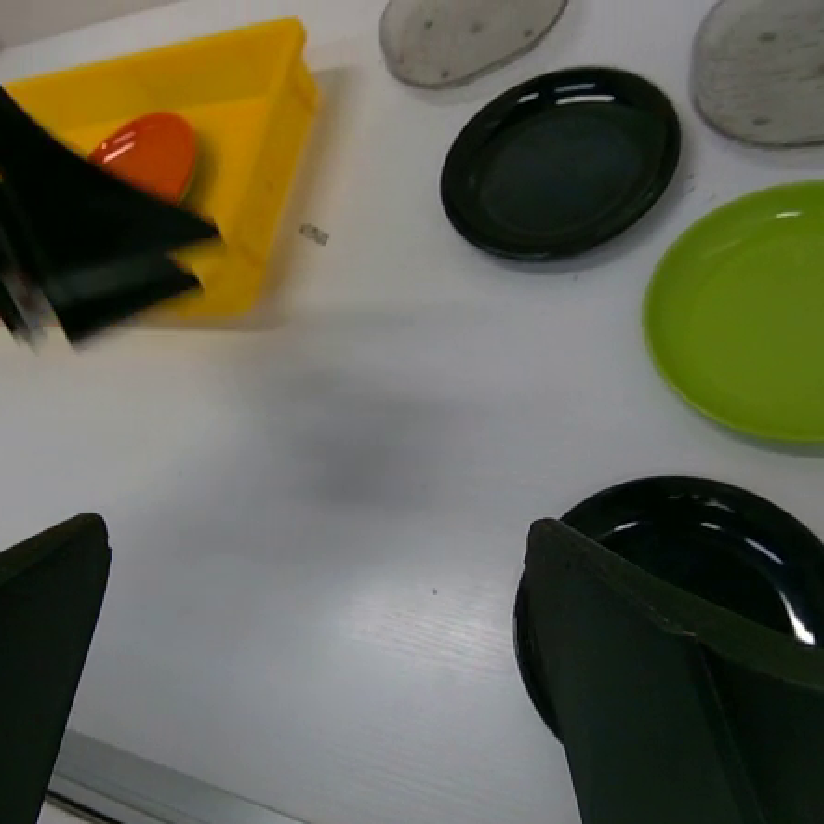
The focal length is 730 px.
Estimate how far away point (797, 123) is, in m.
0.419
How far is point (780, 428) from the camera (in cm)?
36.1
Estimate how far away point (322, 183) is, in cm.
57.0
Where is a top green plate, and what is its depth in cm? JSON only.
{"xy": [782, 311], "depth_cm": 38.4}
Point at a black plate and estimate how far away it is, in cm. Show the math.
Pixel: (568, 159)
Edges: (451, 218), (672, 108)
Size in the image = sqrt((672 - 451)**2 + (218 - 108)**2) = 247 px
True size ~ 14.8 cm
Distance from the camera = focal length * true size / size in the image = 730 * 14.8 / 247 = 43.7 cm
